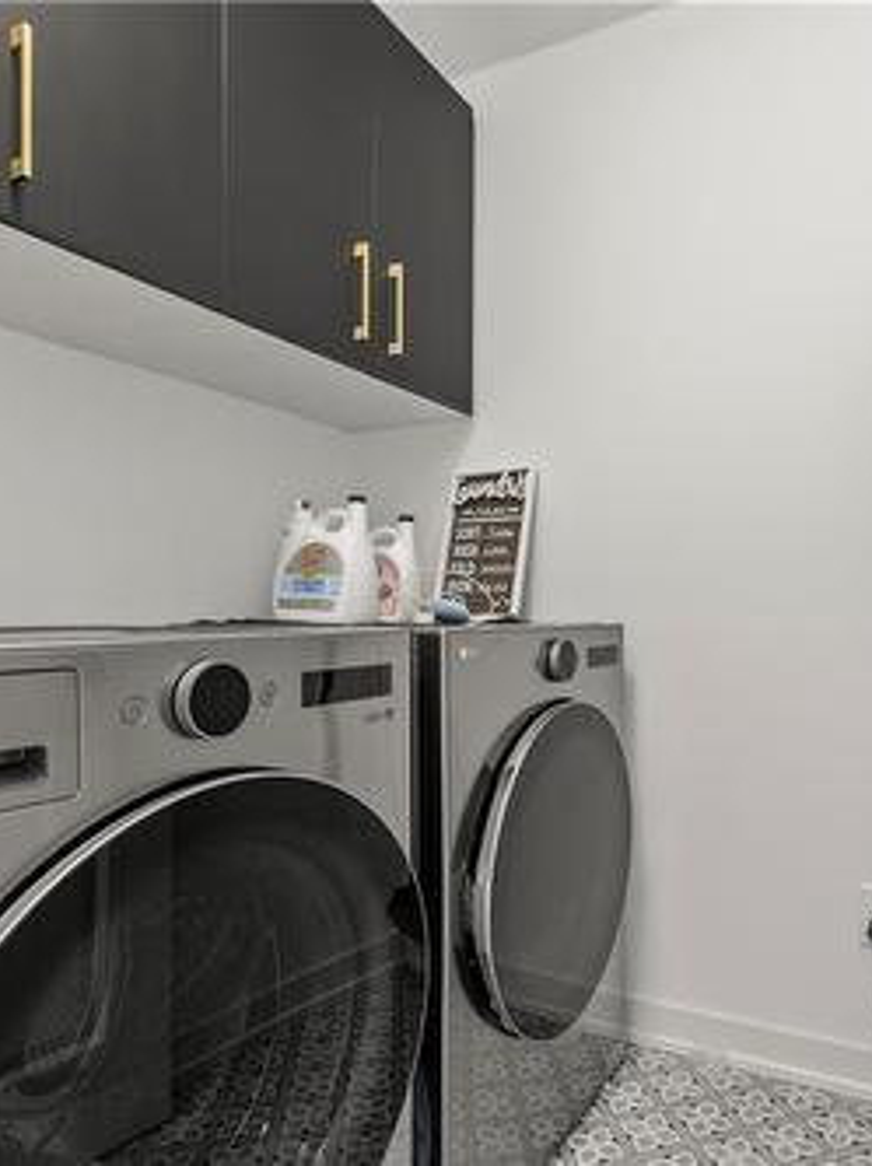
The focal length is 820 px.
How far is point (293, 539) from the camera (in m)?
1.604
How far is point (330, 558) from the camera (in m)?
1.562
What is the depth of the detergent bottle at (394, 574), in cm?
168.4
